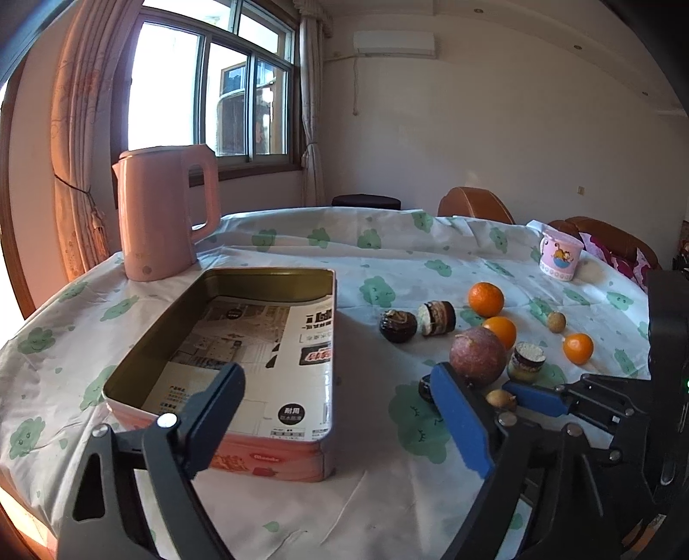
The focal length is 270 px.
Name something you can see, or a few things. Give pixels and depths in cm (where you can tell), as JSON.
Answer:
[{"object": "small fruit", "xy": [500, 398], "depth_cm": 14.3}, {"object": "open pink tin", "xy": [241, 358]}, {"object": "pink printed cup", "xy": [560, 254], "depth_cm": 37.4}, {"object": "pink kettle", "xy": [161, 210], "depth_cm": 32.9}]

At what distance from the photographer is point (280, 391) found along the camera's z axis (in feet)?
0.61

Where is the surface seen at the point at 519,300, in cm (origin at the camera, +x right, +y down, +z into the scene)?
(26.2, 0.7, 31.2)

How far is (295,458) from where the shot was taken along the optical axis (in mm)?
109

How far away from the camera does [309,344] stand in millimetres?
232

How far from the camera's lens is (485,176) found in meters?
2.05

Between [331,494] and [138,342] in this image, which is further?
[138,342]

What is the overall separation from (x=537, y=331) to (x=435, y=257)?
232mm

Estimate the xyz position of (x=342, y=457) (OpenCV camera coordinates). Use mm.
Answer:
(4, 100, 140)

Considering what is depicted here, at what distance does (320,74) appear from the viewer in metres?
1.82

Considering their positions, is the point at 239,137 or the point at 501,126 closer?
the point at 239,137

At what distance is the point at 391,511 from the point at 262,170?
6.540ft

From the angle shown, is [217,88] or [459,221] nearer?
[459,221]

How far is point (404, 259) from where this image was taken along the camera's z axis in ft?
1.41

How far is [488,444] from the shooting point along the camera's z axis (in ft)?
0.19

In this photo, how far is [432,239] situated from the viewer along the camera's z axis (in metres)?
0.47

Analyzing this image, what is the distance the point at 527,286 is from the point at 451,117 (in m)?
2.39

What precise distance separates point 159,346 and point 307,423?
0.14 meters
